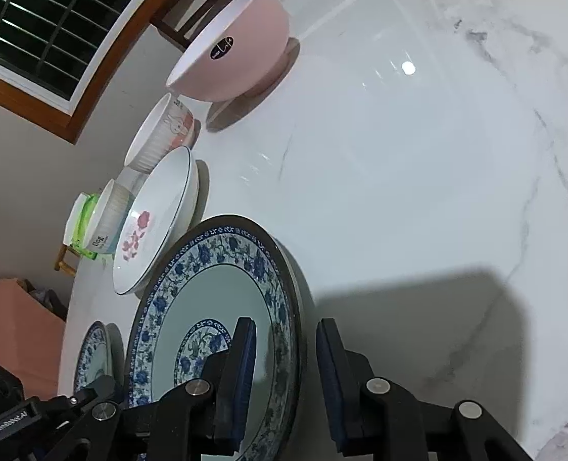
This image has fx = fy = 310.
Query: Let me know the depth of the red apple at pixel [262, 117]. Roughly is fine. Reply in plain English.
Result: The camera can't see the red apple from here.
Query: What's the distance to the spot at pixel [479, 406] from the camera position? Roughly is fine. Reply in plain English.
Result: In this image, the depth of the spot at pixel [479, 406] is roughly 6 centimeters.
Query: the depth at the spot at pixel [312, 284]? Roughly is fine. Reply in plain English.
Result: The estimated depth of the spot at pixel [312, 284] from the camera is 16 centimeters.
